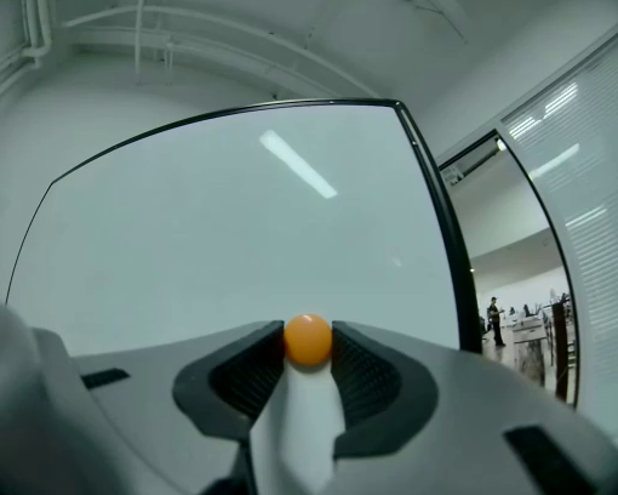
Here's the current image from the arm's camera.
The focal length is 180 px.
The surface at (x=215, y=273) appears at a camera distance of 14 centimeters.
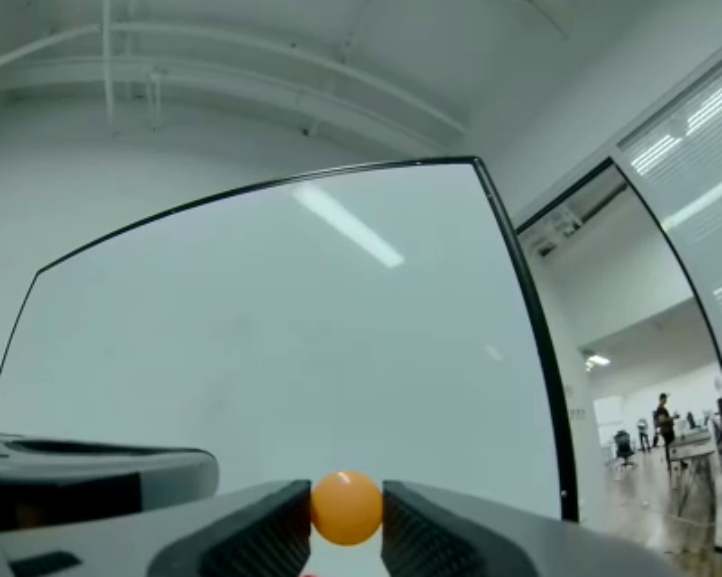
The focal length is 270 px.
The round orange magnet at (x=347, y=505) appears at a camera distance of 9 centimeters.
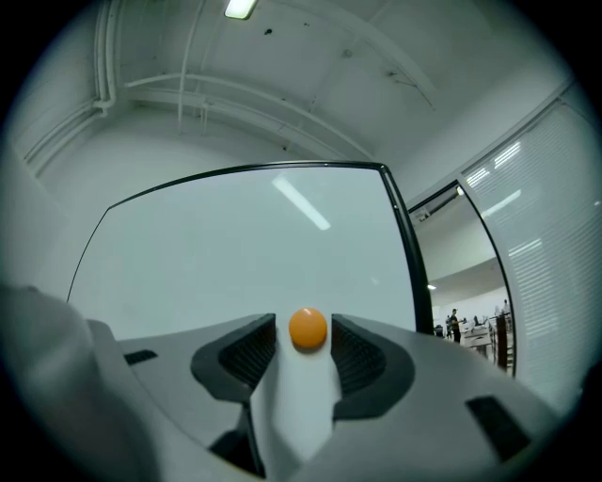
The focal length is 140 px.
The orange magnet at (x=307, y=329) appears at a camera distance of 10 centimeters.
